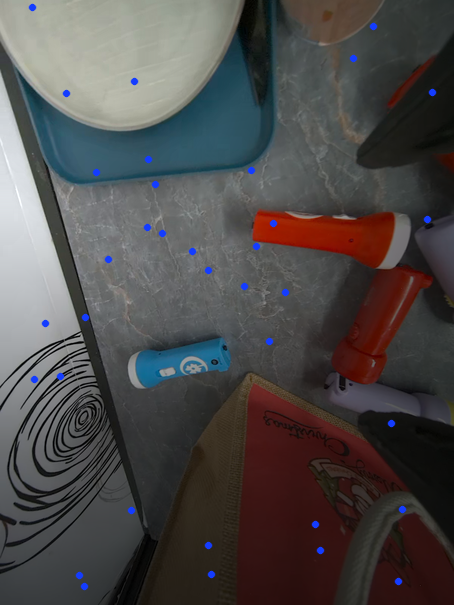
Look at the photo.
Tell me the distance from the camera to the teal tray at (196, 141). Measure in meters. 0.228
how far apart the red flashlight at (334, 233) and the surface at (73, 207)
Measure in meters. 0.265
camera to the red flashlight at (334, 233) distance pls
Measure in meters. 0.211
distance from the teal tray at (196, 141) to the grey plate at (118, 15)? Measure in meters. 0.105
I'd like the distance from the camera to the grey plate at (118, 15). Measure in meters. 0.192
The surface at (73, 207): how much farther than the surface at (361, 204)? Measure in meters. 0.054
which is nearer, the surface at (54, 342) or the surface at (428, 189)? surface at (428, 189)
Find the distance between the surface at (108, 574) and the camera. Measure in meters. 0.538
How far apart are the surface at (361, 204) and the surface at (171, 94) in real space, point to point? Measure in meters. 0.182
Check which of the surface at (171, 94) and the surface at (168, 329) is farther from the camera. surface at (168, 329)
